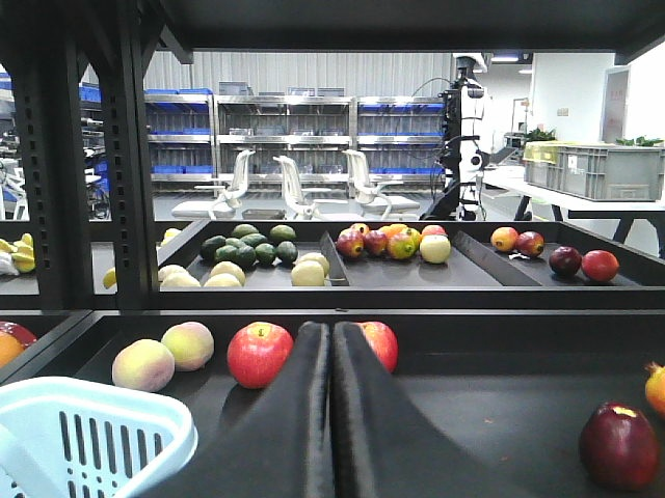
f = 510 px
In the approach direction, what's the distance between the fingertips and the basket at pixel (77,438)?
0.230 meters
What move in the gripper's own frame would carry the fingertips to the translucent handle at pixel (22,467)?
left by 0.245 meters; down by 0.256 meters; forward by 0.224 meters
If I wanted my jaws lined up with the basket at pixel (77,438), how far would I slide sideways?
left by 0.199 meters
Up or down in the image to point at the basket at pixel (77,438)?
down
